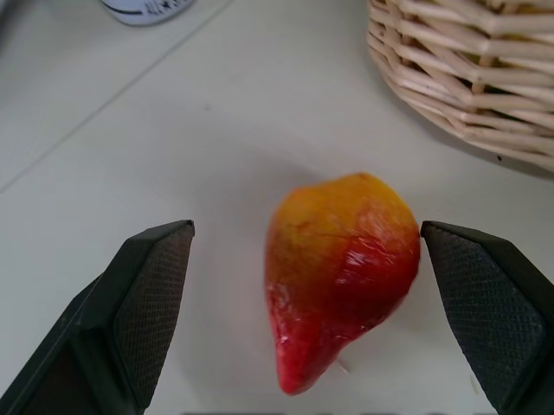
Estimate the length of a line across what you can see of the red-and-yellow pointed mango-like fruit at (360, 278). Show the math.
Physical size ~ 4.2 cm
Opposite edges: (264, 293), (417, 270)
Size in the image = sqrt((417 - 264)**2 + (293 - 270)**2) = 155 px
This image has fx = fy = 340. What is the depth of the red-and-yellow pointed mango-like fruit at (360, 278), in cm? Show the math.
Distance = focal length * physical size / size in the image = 340 * 4.2 / 155 = 9.2 cm
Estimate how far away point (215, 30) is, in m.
0.205
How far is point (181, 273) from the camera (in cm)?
9.1
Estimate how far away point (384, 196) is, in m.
0.096
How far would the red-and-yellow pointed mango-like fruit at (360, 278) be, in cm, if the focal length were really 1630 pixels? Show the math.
Distance = focal length * physical size / size in the image = 1630 * 4.2 / 155 = 44.2 cm
